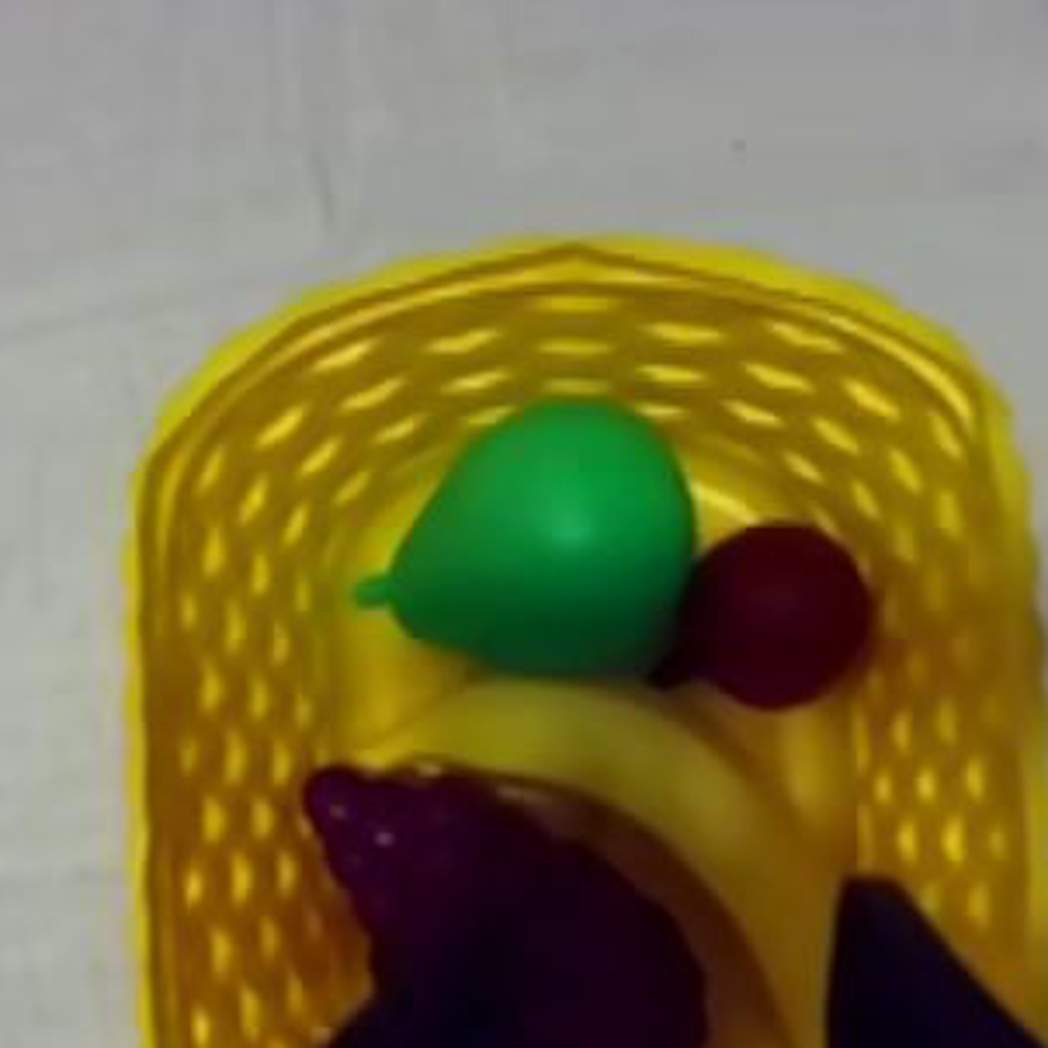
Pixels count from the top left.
[request] Measure the width of the small red fruit at pixel <775, 615> from the image. [centimeters]
[reply] 4.5 centimetres
[request] Using depth, how far is the small red fruit at pixel <775, 615> from the banana at pixel <706, 806>? [centimeters]
[reply] 4.8 centimetres
[request] The pear at pixel <546, 529> and the yellow basket at pixel <220, 598>: distance? [centimeters]
[reply] 7.4 centimetres
